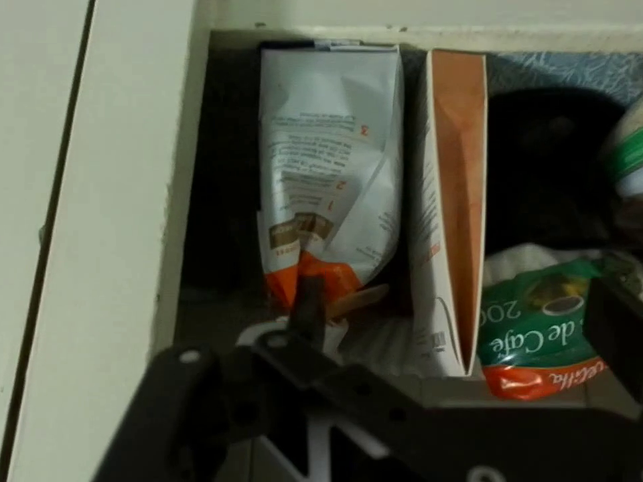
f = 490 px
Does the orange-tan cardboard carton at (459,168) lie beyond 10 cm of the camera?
Yes
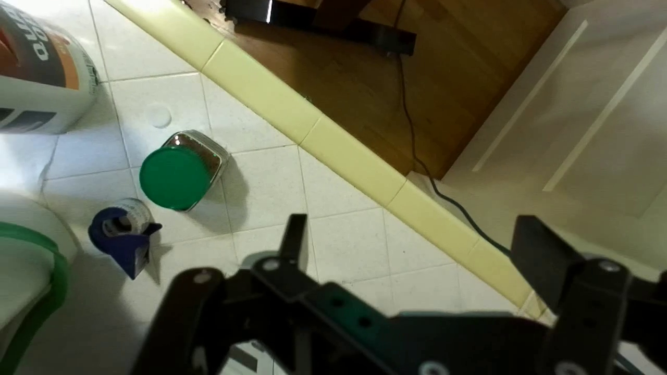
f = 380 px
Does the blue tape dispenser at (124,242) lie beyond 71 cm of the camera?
No
